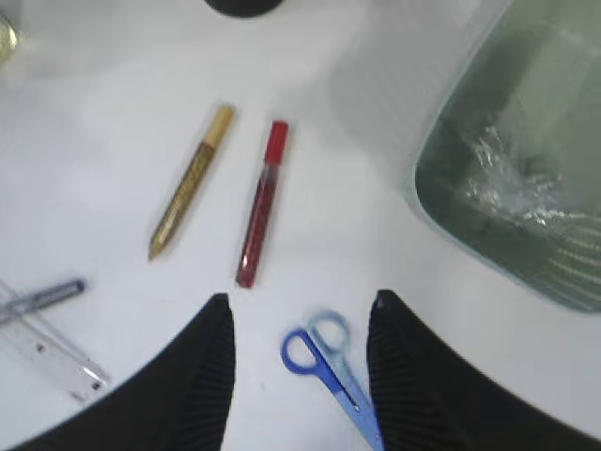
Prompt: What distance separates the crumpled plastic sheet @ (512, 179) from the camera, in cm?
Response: 30.2

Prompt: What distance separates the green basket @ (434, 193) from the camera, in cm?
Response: 34.0

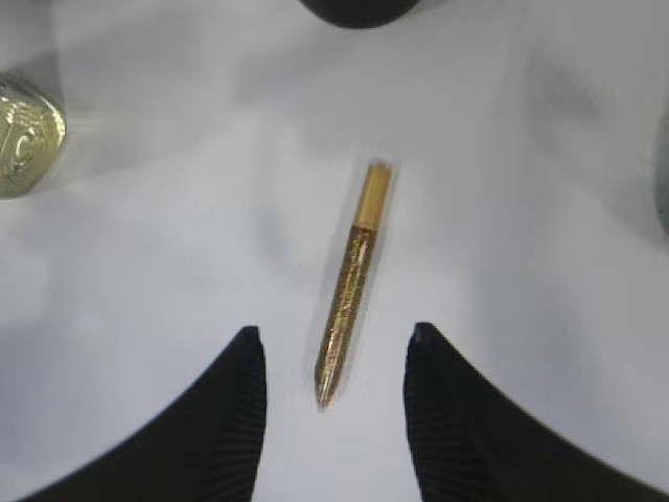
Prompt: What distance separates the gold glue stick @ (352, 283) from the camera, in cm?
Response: 26.2

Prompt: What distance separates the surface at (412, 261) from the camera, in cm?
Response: 26.9

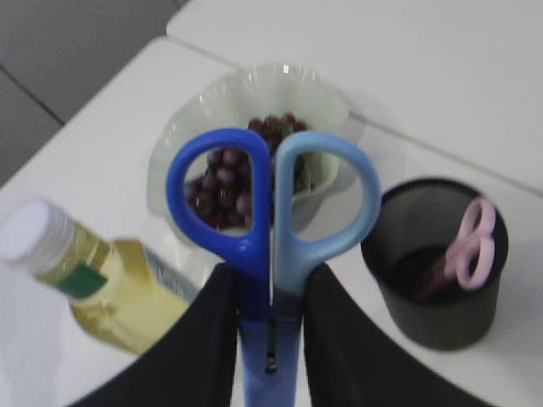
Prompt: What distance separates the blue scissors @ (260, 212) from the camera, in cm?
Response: 10.2

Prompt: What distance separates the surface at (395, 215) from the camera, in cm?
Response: 29.3

